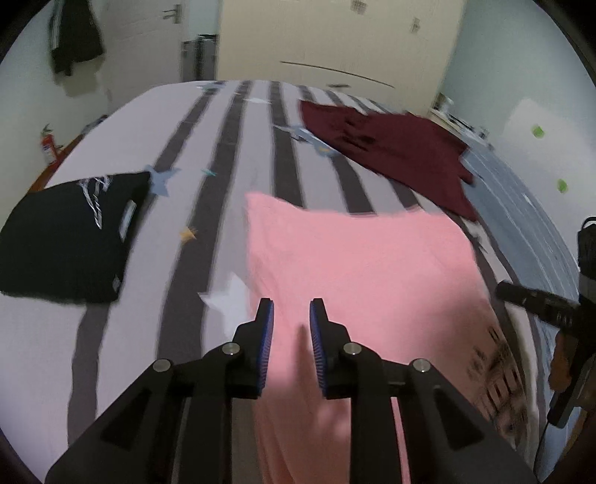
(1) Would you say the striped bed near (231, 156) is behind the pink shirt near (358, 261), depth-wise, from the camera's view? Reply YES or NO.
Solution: YES.
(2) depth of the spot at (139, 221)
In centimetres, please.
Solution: The spot at (139, 221) sits about 22.9 cm away.
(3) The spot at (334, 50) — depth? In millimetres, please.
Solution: Looks like 1021 mm.
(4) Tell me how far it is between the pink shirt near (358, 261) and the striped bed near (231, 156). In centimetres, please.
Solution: Just about 24.9 cm.
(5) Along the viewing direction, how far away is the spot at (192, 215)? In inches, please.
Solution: 9.7 in.
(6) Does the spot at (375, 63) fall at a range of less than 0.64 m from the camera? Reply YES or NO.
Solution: NO.
